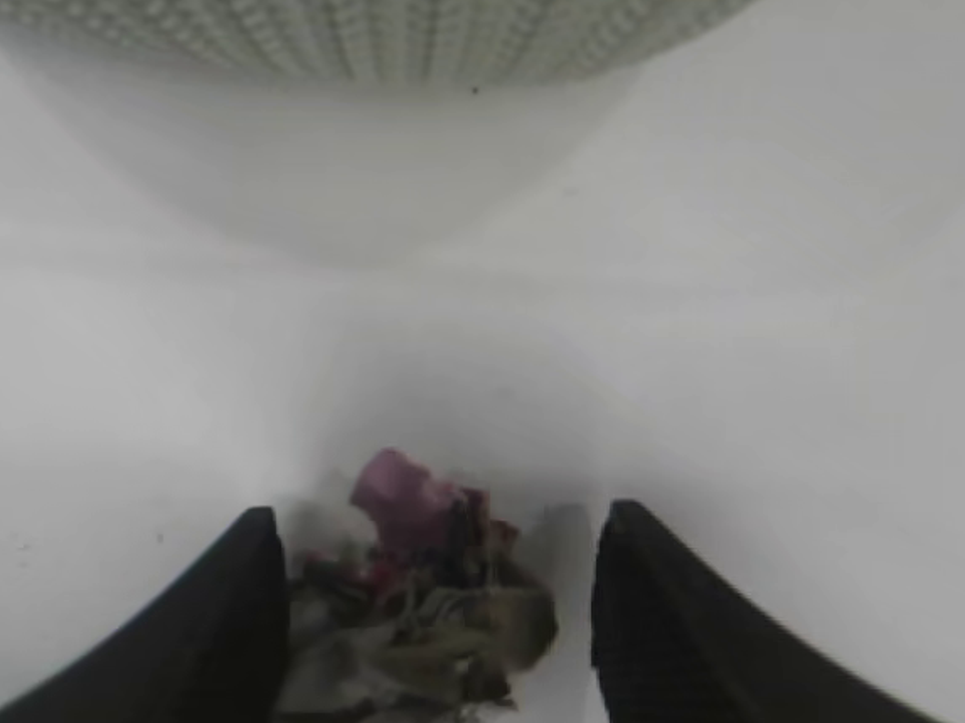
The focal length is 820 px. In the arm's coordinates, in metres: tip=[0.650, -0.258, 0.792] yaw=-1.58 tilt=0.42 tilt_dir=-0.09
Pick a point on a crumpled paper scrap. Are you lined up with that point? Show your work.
Crumpled paper scrap: at (406, 631)
Where the gripper would land: (436, 526)
Error right in the picture ~ -0.005 m
Error up in the picture ~ -0.012 m
Picture right, in the arm's axes = (cos(yaw), sin(yaw)) = (cos(-1.58), sin(-1.58)) = (-0.009, -1.000)
Picture up, in the arm's axes = (-sin(yaw), cos(yaw)) = (1.000, -0.009)
Move = error right * picture right + error up * picture up = -0.005 * (-0.009, -1.000) + (-0.012) * (1.000, -0.009) = (-0.012, 0.005) m
Goal = tip + move = (0.650, -0.258) + (-0.012, 0.005) = (0.638, -0.253) m
Length of the move = sqrt((-0.012)**2 + 0.005**2) = 0.013 m
Lined up (within 0.02 m)? 0.013 < 0.02, so yes
